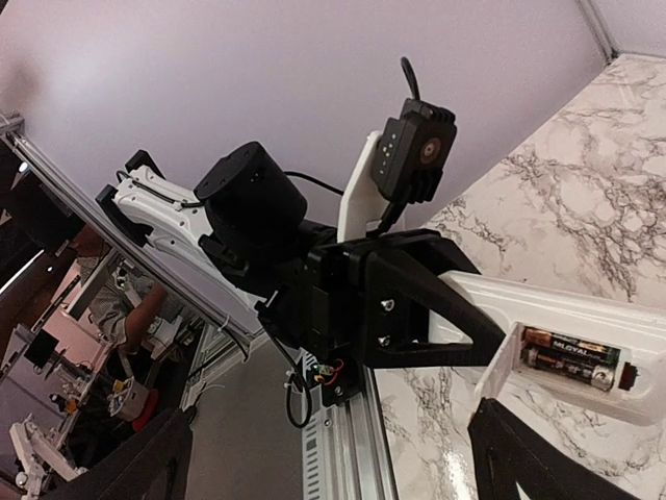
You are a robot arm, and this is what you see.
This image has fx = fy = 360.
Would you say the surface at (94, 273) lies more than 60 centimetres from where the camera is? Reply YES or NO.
YES.
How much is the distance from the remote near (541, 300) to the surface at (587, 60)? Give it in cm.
Around 72.9 centimetres.
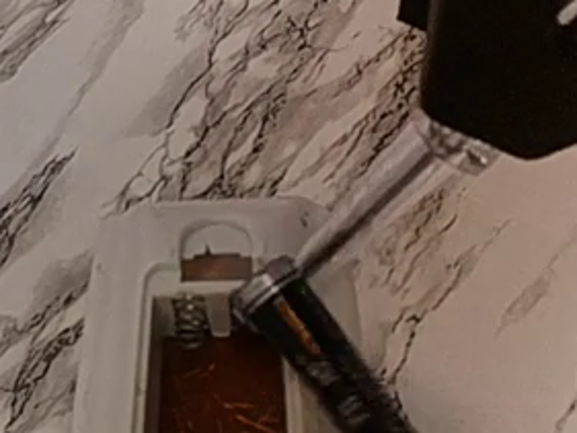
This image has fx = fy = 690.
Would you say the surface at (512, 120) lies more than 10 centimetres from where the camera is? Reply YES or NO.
NO.
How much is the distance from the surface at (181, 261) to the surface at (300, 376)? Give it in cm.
Around 3.0 centimetres.
